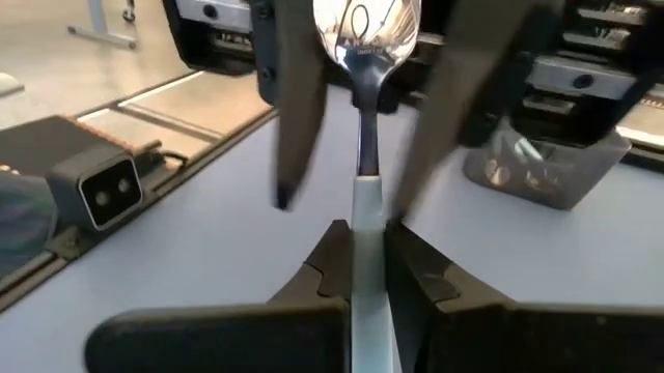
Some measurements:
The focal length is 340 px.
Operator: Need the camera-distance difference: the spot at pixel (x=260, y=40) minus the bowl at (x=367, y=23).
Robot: Just about 2.1 cm.
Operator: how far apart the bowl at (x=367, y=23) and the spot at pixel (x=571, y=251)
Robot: Close to 31.5 cm.
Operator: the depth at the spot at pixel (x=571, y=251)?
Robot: 31.2 cm, roughly.
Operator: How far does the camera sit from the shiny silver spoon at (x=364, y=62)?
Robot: Around 11.0 cm.
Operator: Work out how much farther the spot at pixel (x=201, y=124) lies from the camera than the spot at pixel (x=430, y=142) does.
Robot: 182.9 cm.
